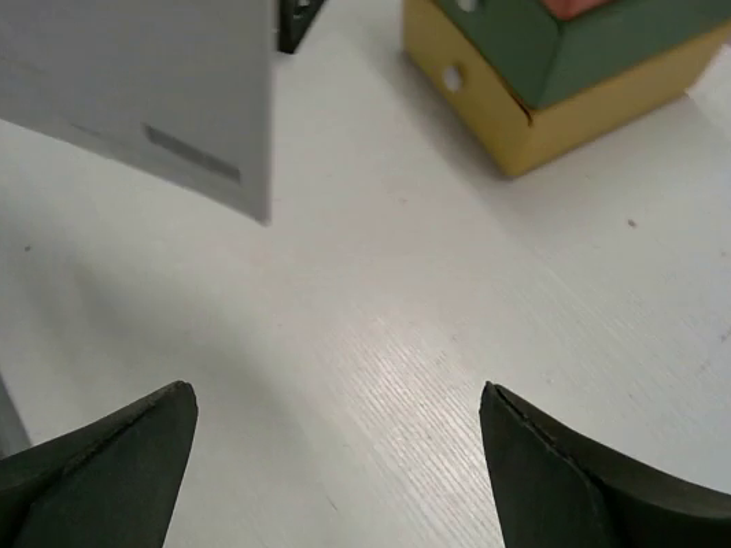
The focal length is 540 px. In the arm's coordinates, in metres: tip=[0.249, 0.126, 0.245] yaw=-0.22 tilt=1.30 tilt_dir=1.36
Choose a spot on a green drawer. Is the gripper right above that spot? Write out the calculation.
Green drawer: at (549, 58)
Going straight down, the gripper lands at: (357, 500)
Offset right in the picture: about 0.126 m
Offset up in the picture: about 0.259 m
Picture right, in the arm's axes = (cos(yaw), sin(yaw)) = (cos(-0.22), sin(-0.22)) = (0.976, -0.218)
Picture up, in the arm's axes = (-sin(yaw), cos(yaw)) = (0.218, 0.976)
Move = offset right * picture right + offset up * picture up = 0.126 * (0.976, -0.218) + 0.259 * (0.218, 0.976) = (0.179, 0.225) m
New position = tip + move = (0.249, 0.126) + (0.179, 0.225) = (0.428, 0.351) m
Length of the move = sqrt(0.179^2 + 0.225^2) = 0.288 m
Lined up (within 0.02 m)? 0.288 >= 0.02, so no
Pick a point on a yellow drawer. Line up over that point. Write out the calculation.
Yellow drawer: at (521, 137)
Going straight down, the gripper lands at: (357, 500)
Offset right in the picture: about 0.126 m
Offset up in the picture: about 0.261 m
Picture right, in the arm's axes = (cos(yaw), sin(yaw)) = (cos(-0.22), sin(-0.22)) = (0.976, -0.218)
Picture up, in the arm's axes = (-sin(yaw), cos(yaw)) = (0.218, 0.976)
Move = offset right * picture right + offset up * picture up = 0.126 * (0.976, -0.218) + 0.261 * (0.218, 0.976) = (0.180, 0.227) m
New position = tip + move = (0.249, 0.126) + (0.180, 0.227) = (0.429, 0.353) m
Length of the move = sqrt(0.180^2 + 0.227^2) = 0.290 m
Already lined up (within 0.02 m)? 0.290 >= 0.02, so no
